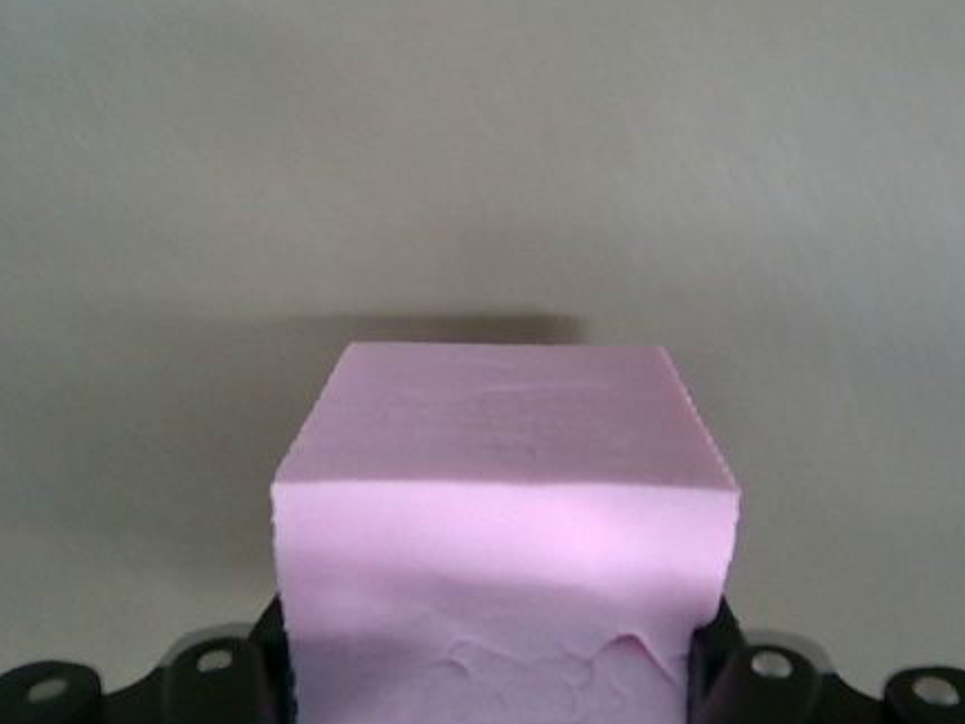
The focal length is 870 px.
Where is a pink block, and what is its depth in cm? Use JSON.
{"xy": [505, 519], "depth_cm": 10.9}
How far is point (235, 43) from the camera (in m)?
0.175
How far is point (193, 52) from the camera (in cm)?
17.4
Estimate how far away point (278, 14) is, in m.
0.175
